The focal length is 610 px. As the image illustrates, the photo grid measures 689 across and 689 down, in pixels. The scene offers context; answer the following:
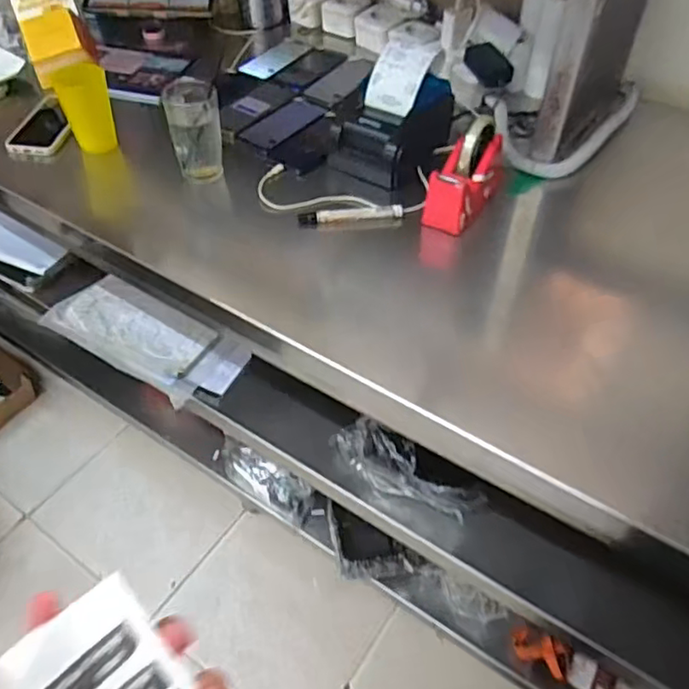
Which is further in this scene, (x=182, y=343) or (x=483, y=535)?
(x=182, y=343)

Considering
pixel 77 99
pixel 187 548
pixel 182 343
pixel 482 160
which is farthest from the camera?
pixel 187 548

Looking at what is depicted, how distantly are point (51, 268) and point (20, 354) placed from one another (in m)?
0.446

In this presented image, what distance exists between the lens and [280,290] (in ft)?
4.691

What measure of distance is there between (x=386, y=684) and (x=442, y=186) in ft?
3.014

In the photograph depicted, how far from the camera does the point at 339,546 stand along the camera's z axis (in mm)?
1050

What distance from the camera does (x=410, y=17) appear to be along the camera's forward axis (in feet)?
3.653

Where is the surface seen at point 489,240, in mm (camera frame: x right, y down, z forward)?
(247, -179, 1050)

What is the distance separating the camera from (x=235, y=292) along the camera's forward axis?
1.436m

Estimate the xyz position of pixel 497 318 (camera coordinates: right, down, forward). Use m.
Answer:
(0.291, -0.049, 1.169)

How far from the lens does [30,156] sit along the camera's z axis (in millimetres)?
956

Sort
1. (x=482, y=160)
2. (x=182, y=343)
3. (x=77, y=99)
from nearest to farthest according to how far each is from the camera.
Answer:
(x=482, y=160) < (x=77, y=99) < (x=182, y=343)

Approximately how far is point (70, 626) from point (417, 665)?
105.9 cm

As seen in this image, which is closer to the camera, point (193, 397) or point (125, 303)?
point (193, 397)

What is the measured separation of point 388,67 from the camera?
2.889ft

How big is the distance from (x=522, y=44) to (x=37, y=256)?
96.1cm

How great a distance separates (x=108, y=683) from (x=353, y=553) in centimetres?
82.1

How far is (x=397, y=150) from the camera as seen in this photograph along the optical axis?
0.853 meters

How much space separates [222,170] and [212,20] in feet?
1.557

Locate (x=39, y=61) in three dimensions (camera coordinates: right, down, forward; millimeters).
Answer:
(-528, -489, 1063)

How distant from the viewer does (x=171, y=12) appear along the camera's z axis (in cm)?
114.8

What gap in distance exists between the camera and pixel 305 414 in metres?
1.043

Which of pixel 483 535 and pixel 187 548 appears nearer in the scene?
pixel 483 535
